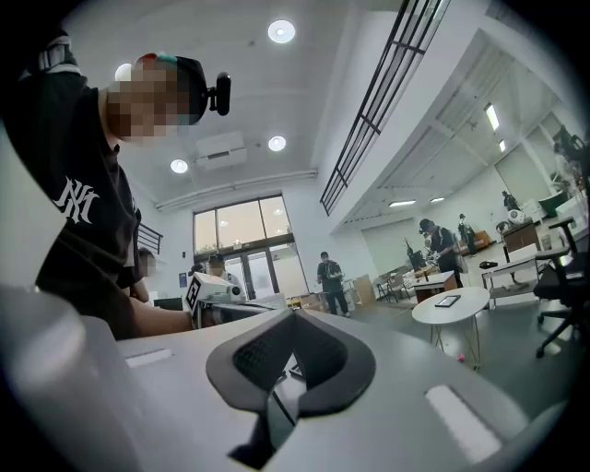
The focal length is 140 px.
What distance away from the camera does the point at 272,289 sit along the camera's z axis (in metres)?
4.230

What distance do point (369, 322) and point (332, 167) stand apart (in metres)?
4.199

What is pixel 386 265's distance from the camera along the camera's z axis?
455.7 centimetres

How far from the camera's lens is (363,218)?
4.873 metres

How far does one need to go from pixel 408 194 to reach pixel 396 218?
6.173 ft

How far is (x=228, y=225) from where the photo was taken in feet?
15.744

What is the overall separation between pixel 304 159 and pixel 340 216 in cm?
310.3

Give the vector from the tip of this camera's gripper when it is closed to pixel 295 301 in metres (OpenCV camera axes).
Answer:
(0.044, 1.699, 3.689)

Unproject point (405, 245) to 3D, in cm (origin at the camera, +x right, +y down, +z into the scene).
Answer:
(459.9, 20.9, 489.3)

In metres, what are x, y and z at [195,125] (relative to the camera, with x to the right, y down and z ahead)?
(-2.875, -3.364, 2.880)

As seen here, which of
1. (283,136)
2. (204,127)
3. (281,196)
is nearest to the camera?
(204,127)

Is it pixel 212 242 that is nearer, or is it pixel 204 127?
pixel 204 127

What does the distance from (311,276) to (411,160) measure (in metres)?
3.985

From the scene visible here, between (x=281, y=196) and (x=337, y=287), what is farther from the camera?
(x=281, y=196)

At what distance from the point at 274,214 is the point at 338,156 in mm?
2907

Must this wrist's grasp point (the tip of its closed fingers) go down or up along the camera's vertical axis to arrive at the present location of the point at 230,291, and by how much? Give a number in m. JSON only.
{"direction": "down", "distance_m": 0.046}

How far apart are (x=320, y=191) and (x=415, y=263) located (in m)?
4.758

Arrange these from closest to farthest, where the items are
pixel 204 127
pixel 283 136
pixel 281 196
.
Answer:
pixel 204 127, pixel 283 136, pixel 281 196

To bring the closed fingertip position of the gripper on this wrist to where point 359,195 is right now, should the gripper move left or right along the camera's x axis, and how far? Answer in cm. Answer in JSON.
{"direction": "right", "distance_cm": 141.6}

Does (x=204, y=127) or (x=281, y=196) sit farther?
(x=281, y=196)

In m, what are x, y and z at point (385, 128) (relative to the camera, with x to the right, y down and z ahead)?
(1.428, -1.748, 1.592)

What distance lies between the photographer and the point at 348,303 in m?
3.512

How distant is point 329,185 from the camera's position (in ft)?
13.881

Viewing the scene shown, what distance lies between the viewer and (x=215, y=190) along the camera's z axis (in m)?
4.457

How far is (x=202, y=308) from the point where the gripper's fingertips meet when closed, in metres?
0.181

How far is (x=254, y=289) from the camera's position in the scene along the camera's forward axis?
4.174m

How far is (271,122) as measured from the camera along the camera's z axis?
3.632 meters
